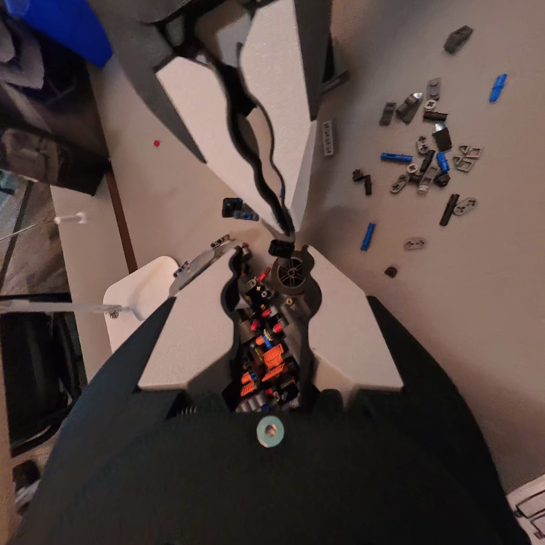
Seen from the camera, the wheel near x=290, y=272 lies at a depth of 21.8 cm.
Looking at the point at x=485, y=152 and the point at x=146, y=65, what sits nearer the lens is the point at x=146, y=65.
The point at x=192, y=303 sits 9.0 cm from the camera.
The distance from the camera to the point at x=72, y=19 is 31.0 cm.
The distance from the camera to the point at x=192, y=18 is 9.4 cm.
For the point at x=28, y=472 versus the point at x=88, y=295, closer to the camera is the point at x=88, y=295.
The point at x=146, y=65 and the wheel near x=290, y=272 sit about 16.5 cm from each other.
